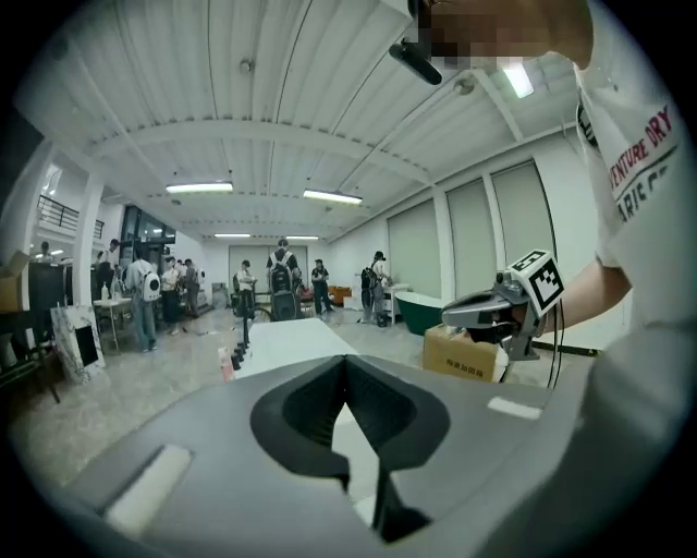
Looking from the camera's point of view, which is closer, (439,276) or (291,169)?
(291,169)

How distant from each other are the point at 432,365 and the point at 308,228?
5.111 meters

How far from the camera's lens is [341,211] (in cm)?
441.7

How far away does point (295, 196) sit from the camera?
350.2 cm

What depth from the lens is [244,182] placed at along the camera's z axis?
8.641 feet

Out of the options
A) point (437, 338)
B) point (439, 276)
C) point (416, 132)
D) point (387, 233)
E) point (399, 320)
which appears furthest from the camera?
point (387, 233)

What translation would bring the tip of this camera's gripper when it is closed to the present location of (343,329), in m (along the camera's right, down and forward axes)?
(0.006, 1.069, 3.157)

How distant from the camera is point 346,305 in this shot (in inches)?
211.64

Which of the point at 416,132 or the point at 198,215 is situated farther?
the point at 198,215

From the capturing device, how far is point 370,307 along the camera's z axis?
139.45 inches

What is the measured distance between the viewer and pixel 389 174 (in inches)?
109.47

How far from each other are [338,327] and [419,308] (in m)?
1.719

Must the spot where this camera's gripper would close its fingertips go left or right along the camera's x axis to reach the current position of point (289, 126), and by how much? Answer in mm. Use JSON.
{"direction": "left", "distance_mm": 671}

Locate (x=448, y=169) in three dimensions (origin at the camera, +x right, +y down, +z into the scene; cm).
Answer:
(184.8, -185.8, 229.4)

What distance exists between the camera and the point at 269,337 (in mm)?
1317

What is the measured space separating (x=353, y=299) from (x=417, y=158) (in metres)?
4.020

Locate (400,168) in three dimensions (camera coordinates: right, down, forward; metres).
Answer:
(0.950, -1.770, 2.354)

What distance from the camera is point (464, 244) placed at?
256.9cm

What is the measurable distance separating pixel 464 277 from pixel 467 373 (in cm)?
202.7

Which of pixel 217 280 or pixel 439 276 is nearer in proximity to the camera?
pixel 439 276

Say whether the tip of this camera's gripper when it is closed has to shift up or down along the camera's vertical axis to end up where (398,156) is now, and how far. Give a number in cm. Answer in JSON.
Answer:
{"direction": "up", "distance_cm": 199.2}

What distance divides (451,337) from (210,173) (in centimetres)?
414.9

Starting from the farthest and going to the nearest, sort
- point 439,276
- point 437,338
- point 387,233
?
point 387,233 → point 439,276 → point 437,338

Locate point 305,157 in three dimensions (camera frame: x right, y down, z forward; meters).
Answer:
(-0.588, -1.859, 2.232)

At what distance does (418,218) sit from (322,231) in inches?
127.00

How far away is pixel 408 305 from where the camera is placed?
2.691m

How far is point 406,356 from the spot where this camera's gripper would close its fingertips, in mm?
2290
